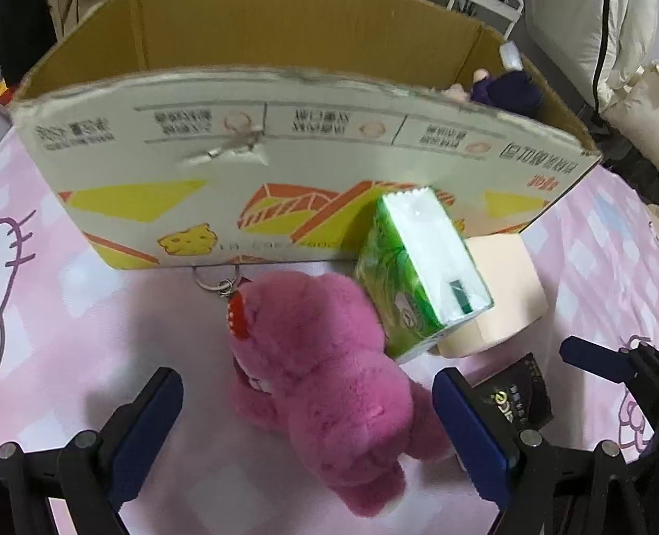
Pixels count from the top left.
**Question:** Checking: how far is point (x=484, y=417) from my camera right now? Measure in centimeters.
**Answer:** The camera is 7.8 centimeters from point (x=484, y=417).

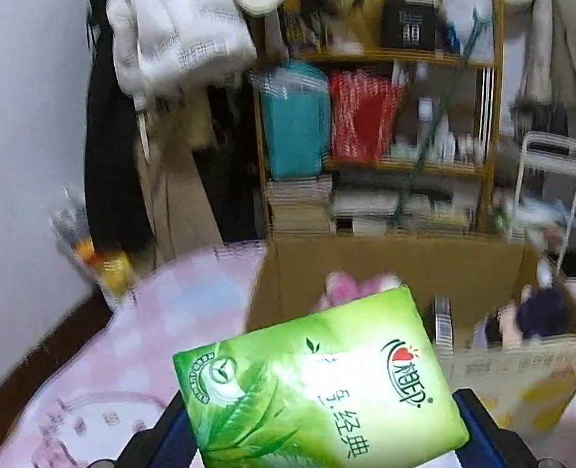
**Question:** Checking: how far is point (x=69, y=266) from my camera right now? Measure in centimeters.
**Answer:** The camera is 107.9 centimeters from point (x=69, y=266).

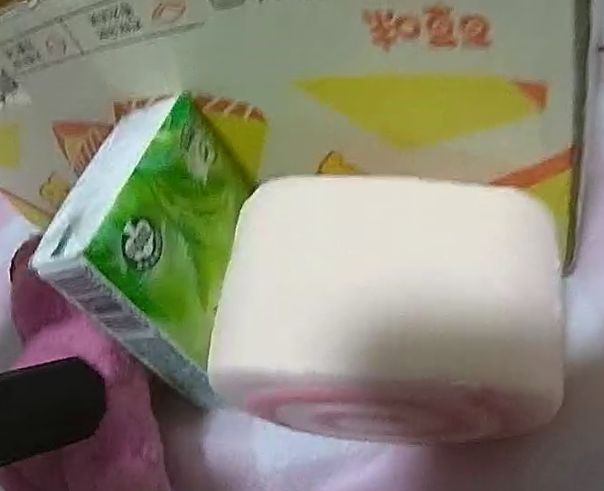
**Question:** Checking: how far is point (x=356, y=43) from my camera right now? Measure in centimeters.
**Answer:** The camera is 11.5 centimeters from point (x=356, y=43).

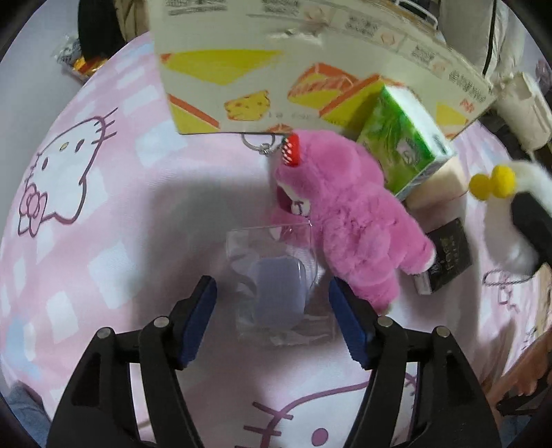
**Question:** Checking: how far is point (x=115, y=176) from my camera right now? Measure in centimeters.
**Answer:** The camera is 12.2 centimeters from point (x=115, y=176).

